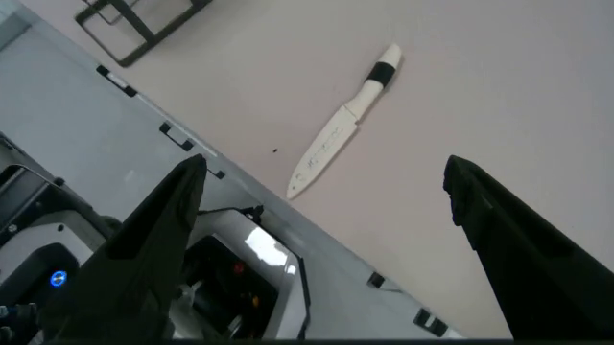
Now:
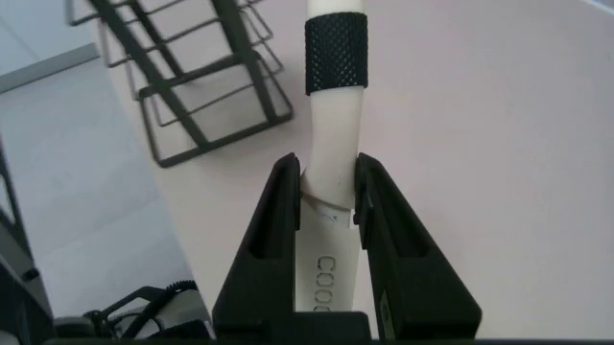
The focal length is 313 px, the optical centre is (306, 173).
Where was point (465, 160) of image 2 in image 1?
out of view
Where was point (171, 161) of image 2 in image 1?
[129, 60]
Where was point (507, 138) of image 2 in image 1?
out of view
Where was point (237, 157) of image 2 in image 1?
[181, 39]
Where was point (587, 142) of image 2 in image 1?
out of view
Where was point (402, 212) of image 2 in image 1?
on the gripper
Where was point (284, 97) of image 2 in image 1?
out of view
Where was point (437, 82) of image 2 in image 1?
out of view
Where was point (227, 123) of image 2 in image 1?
[162, 19]
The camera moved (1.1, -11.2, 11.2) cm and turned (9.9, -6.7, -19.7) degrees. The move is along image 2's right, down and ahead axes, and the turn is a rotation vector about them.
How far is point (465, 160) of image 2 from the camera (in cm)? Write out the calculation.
Same point in image 1: out of view, so can't triangulate
Depth by eye ≈ 25.8 cm
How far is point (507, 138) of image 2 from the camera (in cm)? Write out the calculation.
Same point in image 1: out of view, so can't triangulate
Depth by eye ≈ 26.3 cm
